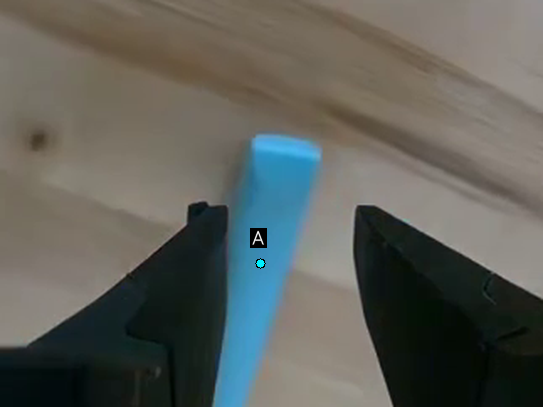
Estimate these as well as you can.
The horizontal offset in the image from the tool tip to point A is 1 centimetre left.
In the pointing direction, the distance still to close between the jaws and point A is 1 centimetre.
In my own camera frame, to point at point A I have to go down.
